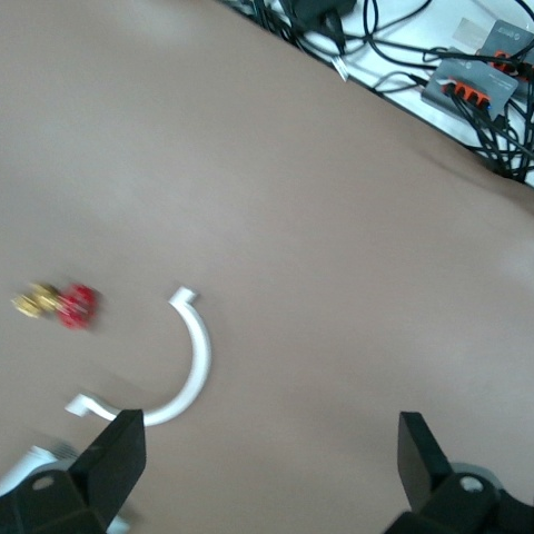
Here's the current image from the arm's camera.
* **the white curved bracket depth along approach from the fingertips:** 32.6 centimetres.
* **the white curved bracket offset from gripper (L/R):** 24.1 centimetres to the left.
